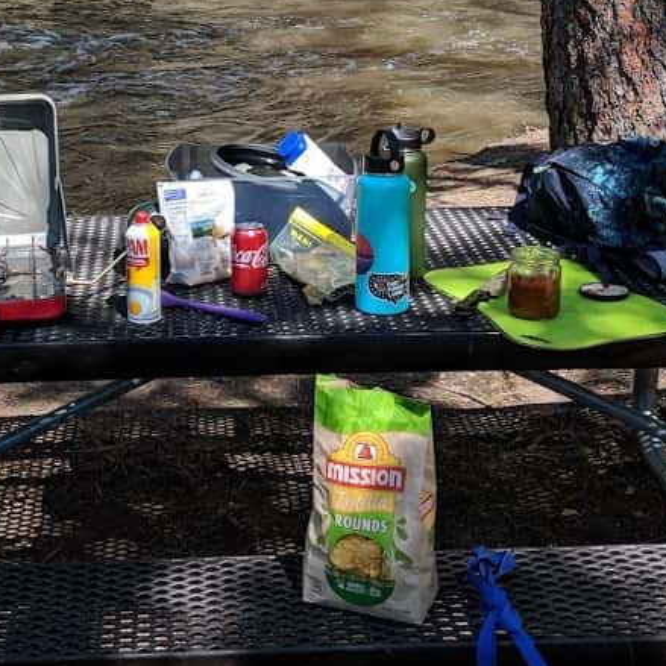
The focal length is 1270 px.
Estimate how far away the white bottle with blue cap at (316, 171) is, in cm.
260.2
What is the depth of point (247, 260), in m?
2.361
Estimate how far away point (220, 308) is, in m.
2.266
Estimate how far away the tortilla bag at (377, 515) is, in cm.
186.0
